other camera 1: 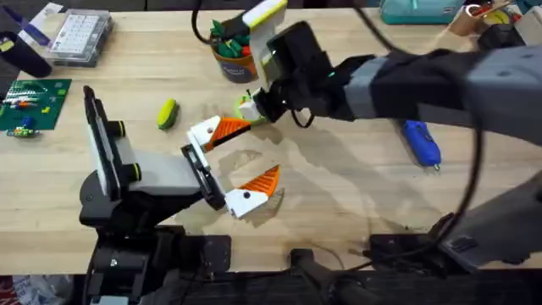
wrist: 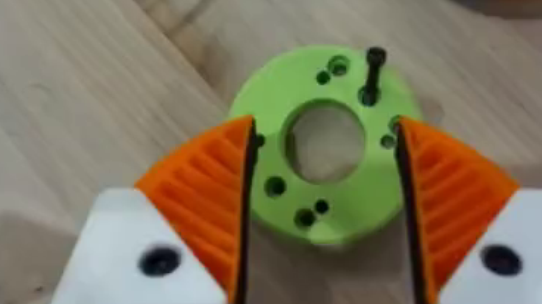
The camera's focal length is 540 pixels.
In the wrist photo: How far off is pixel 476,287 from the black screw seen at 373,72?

About 11.3 cm.

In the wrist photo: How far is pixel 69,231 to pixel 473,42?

About 21.2 cm.

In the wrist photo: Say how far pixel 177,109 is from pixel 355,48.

About 9.1 cm.

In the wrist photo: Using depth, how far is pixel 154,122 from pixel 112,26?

About 5.4 cm.

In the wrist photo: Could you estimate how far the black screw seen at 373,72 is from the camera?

About 22.1 cm.

